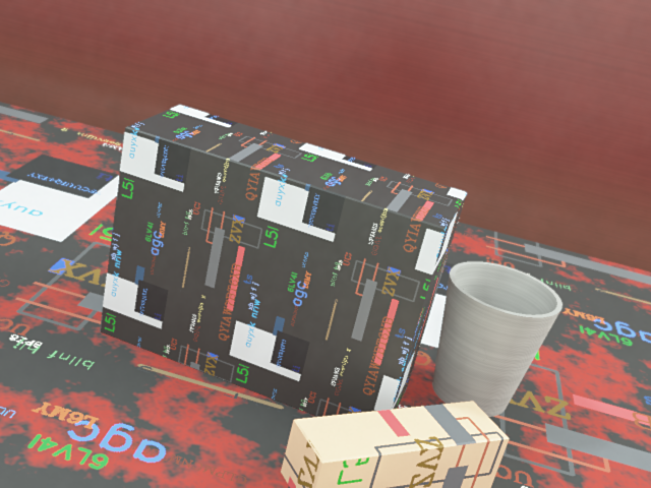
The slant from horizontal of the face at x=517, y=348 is 82°.
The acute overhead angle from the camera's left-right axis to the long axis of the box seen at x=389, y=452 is 26°.
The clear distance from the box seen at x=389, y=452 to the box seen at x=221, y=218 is 1.4 centimetres.
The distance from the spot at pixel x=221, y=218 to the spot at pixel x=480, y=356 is 17.6 centimetres.
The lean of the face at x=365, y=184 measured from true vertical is 90°.
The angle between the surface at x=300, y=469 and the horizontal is 90°.
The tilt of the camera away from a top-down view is 67°.
